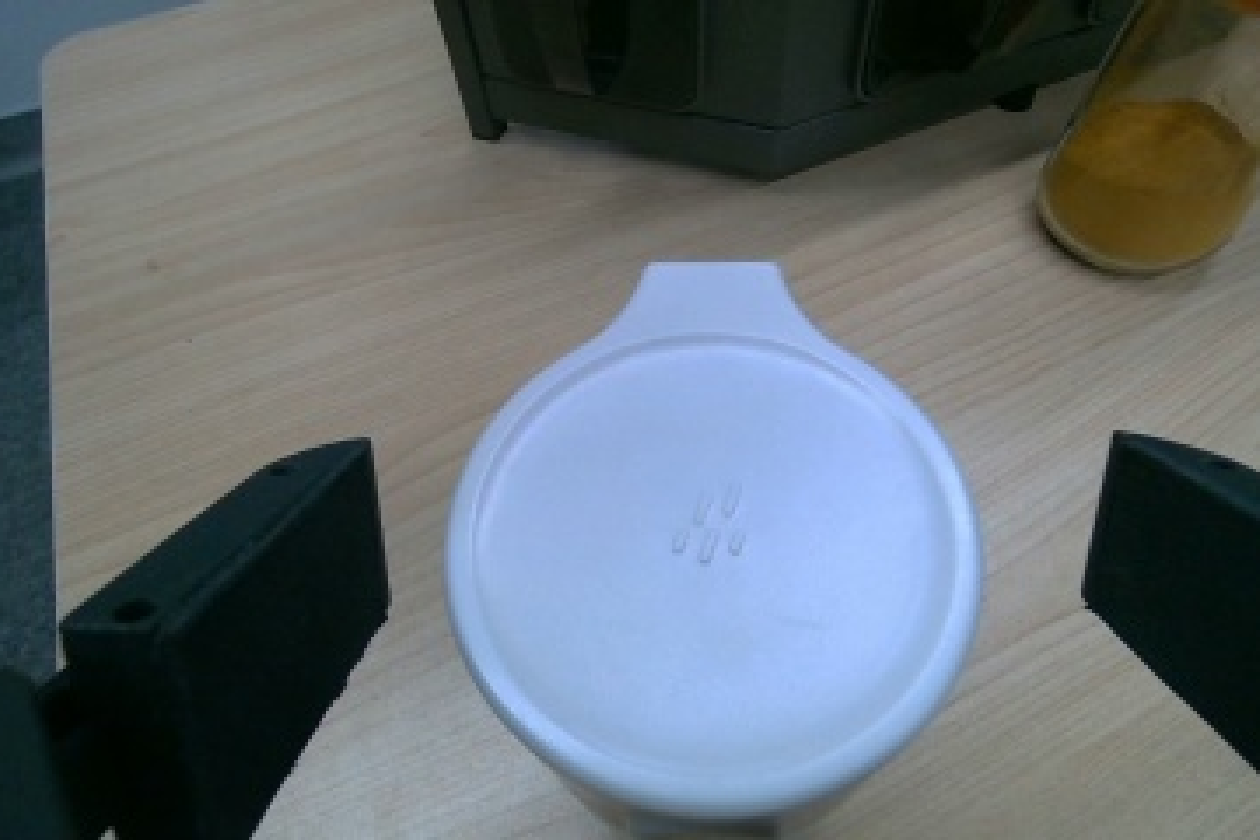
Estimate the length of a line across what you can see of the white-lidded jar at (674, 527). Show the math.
True span ≈ 5.7 cm
Edge pixels: (528, 381), (894, 747)
Span in pixels = √((894 - 528)² + (747 - 381)²) = 518 px
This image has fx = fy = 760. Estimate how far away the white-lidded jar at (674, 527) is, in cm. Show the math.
Distance = focal length × true span / span in pixels = 760 × 5.7 / 518 = 8.4 cm
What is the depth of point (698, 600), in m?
0.081
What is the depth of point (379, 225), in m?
0.306
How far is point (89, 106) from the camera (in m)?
0.364
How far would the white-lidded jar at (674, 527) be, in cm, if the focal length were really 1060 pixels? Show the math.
Distance = focal length × true span / span in pixels = 1060 × 5.7 / 518 = 11.7 cm
